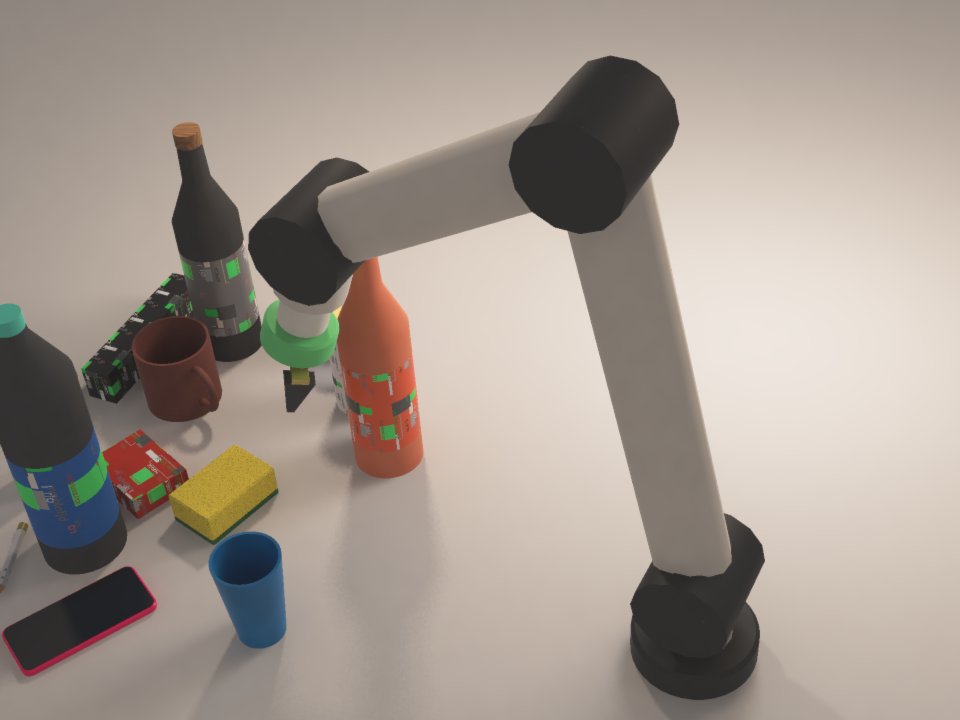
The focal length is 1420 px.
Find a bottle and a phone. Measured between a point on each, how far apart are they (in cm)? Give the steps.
Bottle: at (379, 377), depth ~ 144.3 cm
Phone: at (78, 620), depth ~ 140.2 cm
Offset across the image ~ 38.1 cm
Depth offset = 144.3 - 140.2 = 4.1 cm
Straight-line distance = sqrt(offset across the image**2 + depth offset**2) = sqrt(38.1**2 + 4.1**2) = 38.3 cm
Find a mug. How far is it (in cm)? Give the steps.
Location: (181, 380)
Edge pixels: (164, 318), (190, 420)
Size in the image = sqrt((190 - 164)**2 + (420 - 318)**2) = 105 px
Real size ~ 12.3 cm
Depth = focal length * real size / size in the image = 1420 * 12.3 / 105 = 166.3 cm
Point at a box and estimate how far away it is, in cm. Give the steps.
Location: (142, 473)
Edge pixels: (116, 495), (162, 449)
Size in the image = sqrt((162 - 116)**2 + (495 - 449)**2) = 65 px
Real size ~ 7.3 cm
Depth = focal length * real size / size in the image = 1420 * 7.3 / 65 = 159.5 cm
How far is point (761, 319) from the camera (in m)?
1.71
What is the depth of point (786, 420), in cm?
157.3
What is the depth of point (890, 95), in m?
2.07
